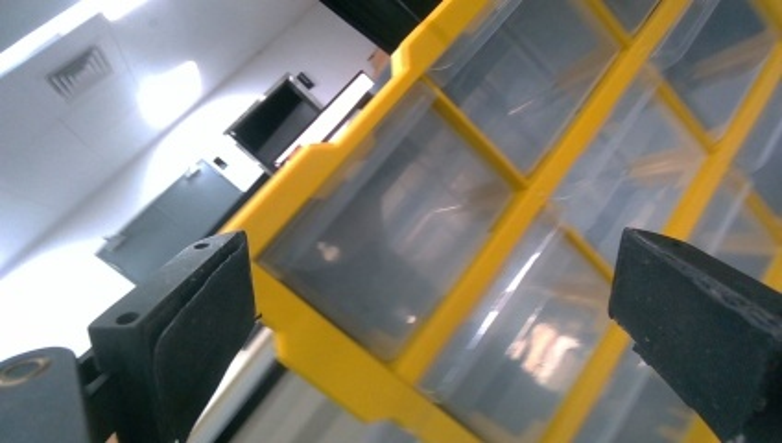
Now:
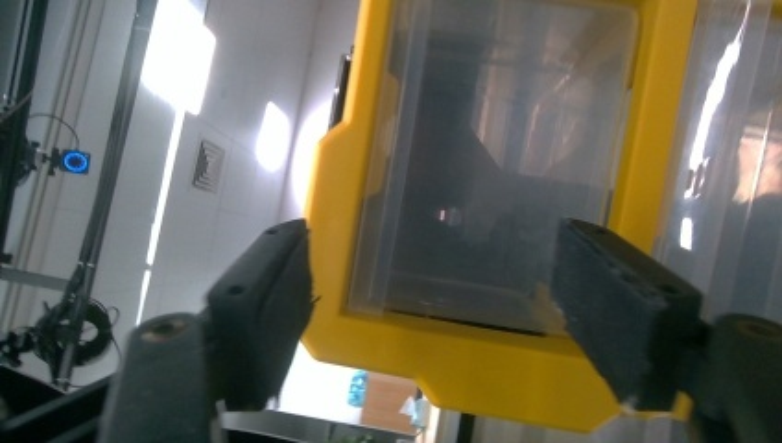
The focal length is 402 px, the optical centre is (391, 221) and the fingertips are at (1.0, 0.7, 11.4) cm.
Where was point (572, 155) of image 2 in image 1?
[432, 260]
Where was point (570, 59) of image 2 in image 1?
[467, 196]
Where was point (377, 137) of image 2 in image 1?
[346, 166]
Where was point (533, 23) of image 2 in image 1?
[453, 157]
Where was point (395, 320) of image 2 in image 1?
[287, 286]
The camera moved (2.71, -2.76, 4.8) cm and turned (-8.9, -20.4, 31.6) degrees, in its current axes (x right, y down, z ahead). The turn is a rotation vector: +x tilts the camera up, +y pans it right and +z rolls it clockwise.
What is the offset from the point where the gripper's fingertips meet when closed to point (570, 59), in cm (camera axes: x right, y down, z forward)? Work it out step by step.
In image 1: (467, 196)
Lens distortion: small
With the camera's turn undone = (467, 196) rotated by (8.9, 20.4, -31.6) degrees = (582, 41)
Disparity in y = 41 - 59 = -18 px
Pixels from centre = 41 - 221 = -180 px
Depth = (focal length * move down - pixels from centre * move ahead) / disparity = (402 * (-2.76) - (-180) * 4.8) / (-18) = (-1109.52 - (-864)) / (-18) = -245.52 / (-18) = 13.6 cm
Right of the camera = (x - centre x) * depth / focal length = (570 - 391) * 13.6 / 402 = 6.1 cm
Down from the camera = (y - centre y) * depth / focal length = (59 - 221) * 13.6 / 402 = -5.5 cm
From the fingertips = (right, down, depth) - fingertips = (6.1, -5.5, 13.6) - (1.0, 0.7, 11.4) = (5.1, -6.2, 2.2) cm
Between the fingers? no
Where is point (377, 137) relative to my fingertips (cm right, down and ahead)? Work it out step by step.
In image 1: (346, 166)
Lens distortion: small
With the camera's turn undone = (346, 166) rotated by (8.9, 20.4, -31.6) degrees = (444, 96)
Disparity in x = 444 - 377 = 67 px
Pixels from centre = 444 - 391 = 53 px
Depth = (focal length * move right - pixels from centre * move ahead) / disparity = (402 * 2.71 - 53 * 4.8) / 67 = (1089.42 - 254.4) / 67 = 835.02 / 67 = 12.5 cm
Right of the camera = (x - centre x) * depth / focal length = (377 - 391) * 12.5 / 402 = -0.4 cm
Down from the camera = (y - centre y) * depth / focal length = (137 - 221) * 12.5 / 402 = -2.6 cm
From the fingertips = (right, down, depth) - fingertips = (-0.4, -2.6, 12.5) - (1.0, 0.7, 11.4) = (-1.4, -3.3, 1.1) cm
Between the fingers? no
